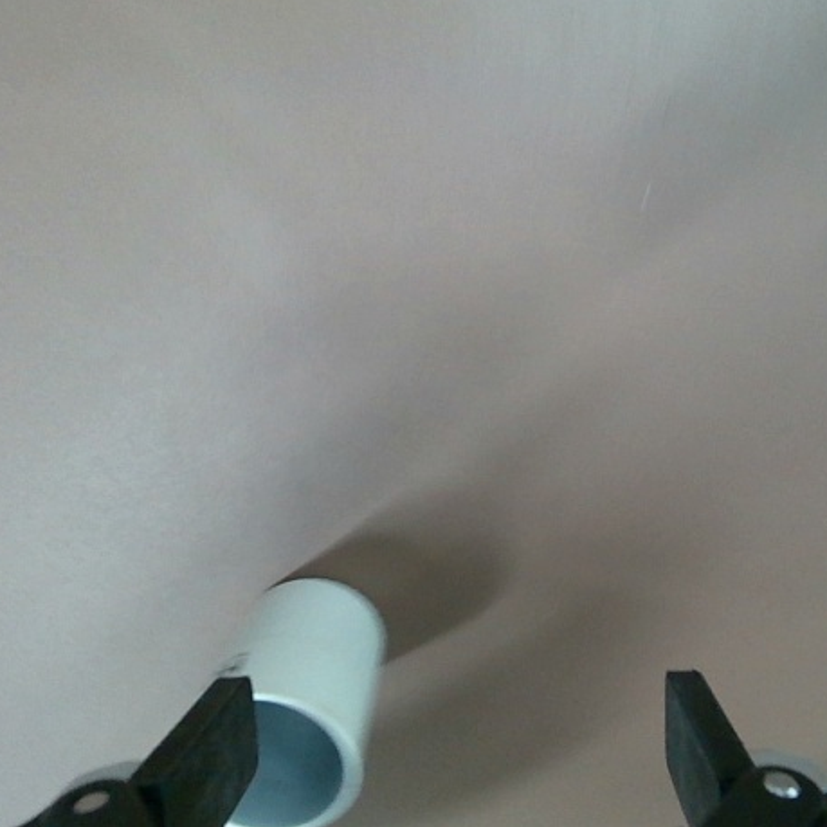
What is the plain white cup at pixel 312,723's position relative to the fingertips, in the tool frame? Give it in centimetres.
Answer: Left 7.3 centimetres, down 8.1 centimetres and forward 12.6 centimetres
